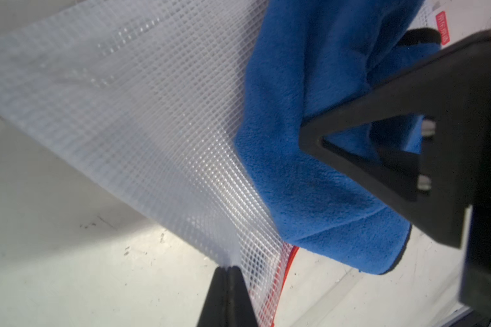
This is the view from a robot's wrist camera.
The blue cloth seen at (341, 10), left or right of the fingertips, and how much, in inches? Right: 1.9 in
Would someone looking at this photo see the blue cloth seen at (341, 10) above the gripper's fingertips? Yes
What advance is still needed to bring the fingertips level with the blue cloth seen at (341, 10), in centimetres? Approx. 4.8 cm
